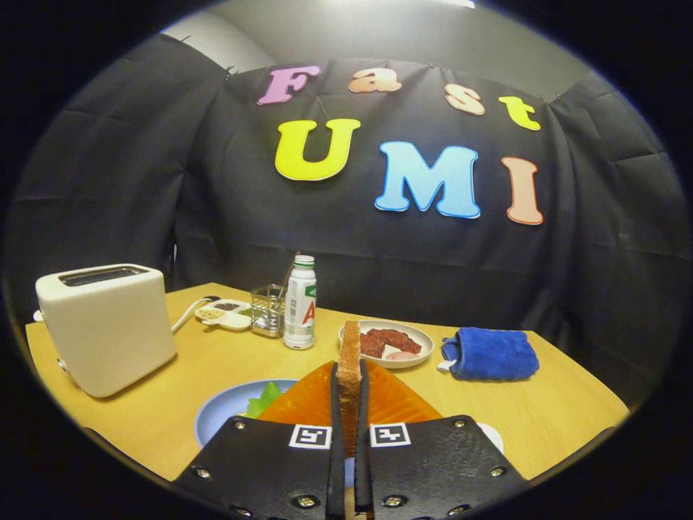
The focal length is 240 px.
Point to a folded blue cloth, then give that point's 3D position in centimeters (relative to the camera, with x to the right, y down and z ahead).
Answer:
[491,353], at (25.6, 18.6, 32.9)

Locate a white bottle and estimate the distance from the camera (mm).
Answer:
(300,302), 417 mm

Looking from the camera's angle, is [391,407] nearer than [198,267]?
Yes

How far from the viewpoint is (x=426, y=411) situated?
7.6cm

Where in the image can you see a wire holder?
(267, 309)

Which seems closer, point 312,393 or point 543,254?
point 312,393

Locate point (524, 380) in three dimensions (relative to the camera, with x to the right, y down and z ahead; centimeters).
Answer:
(33.7, 25.6, 29.0)

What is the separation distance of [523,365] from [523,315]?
512 mm

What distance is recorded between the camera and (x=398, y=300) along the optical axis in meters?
0.759

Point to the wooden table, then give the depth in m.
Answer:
[203, 361], 0.312 m

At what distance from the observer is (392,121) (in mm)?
763

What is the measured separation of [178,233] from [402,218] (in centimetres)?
96.4

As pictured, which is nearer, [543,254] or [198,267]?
[543,254]

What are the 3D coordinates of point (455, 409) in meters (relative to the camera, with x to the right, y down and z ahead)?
(0.159, 0.246, 0.249)

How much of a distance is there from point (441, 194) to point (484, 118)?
0.495m

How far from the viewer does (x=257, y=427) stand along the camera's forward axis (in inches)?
2.31

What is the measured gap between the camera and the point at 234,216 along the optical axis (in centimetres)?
83.8

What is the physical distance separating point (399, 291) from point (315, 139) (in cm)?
72.9

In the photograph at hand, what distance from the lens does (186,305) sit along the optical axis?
1.774ft

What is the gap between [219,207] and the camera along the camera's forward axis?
837 mm

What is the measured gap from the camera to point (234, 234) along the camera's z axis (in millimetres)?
842

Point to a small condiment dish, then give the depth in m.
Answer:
[224, 313], 0.505 m

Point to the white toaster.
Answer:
(106, 325)
